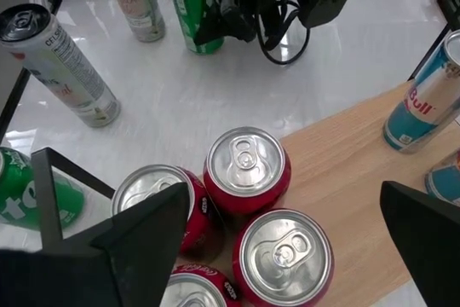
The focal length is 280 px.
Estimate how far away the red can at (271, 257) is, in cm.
17.2
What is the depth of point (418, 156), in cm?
32.7
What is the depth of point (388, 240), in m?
0.28
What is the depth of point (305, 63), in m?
0.45
